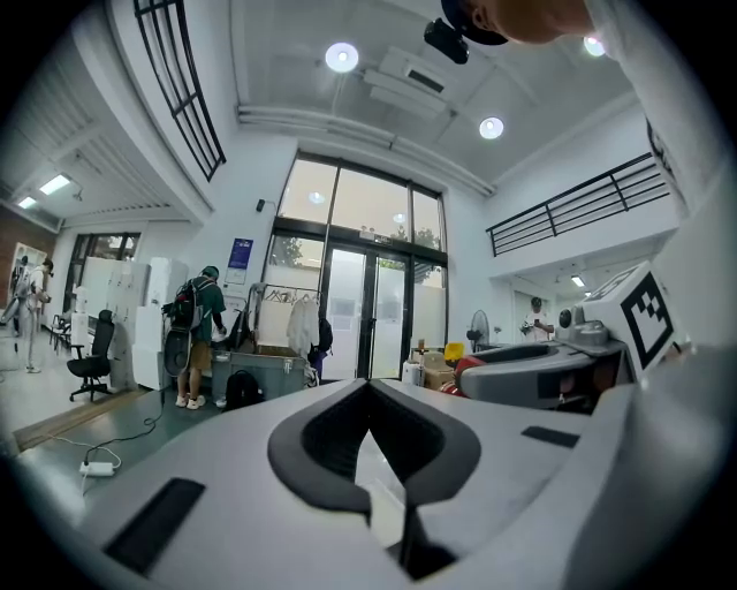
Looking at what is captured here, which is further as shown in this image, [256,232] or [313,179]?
[313,179]

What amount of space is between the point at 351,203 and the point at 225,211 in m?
2.27

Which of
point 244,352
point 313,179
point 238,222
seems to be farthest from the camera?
point 313,179

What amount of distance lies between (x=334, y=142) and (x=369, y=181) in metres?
1.14

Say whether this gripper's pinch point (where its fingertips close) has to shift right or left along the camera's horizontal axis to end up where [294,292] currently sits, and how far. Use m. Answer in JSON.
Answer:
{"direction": "left", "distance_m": 1.075}

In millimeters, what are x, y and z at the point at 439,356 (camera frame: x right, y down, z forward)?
(1295, 1124, 2920)

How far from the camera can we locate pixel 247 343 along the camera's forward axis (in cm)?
198.6

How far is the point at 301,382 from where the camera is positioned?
6.225 feet

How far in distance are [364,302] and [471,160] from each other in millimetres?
4658

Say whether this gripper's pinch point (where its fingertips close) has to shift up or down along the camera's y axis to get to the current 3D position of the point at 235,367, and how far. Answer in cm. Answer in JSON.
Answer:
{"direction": "down", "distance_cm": 78.3}

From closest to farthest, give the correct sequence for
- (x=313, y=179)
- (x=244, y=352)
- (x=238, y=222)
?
(x=244, y=352)
(x=238, y=222)
(x=313, y=179)

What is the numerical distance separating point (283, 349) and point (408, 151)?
4.74m

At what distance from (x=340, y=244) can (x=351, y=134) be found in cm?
249.2

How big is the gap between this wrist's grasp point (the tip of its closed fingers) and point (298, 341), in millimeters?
2441

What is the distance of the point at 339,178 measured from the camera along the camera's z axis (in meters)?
3.22

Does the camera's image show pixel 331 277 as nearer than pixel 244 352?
No

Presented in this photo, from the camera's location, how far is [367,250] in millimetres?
3213

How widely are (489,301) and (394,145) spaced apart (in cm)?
422.3

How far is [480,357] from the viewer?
0.496 feet

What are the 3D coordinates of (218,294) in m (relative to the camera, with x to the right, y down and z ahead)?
(-1.600, -0.002, 1.530)

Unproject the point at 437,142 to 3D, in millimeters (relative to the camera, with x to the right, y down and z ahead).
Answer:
(1665, -3664, 3223)

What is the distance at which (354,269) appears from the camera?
3069 mm

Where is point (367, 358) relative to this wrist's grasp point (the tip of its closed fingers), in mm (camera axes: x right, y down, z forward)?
(-3, 1077, 2834)

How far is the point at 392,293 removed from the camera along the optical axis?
10.733 feet

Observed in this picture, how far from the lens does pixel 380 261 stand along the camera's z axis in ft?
10.75

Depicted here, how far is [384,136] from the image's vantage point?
9.683 ft

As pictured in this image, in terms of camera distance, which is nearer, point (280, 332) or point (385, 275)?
point (280, 332)
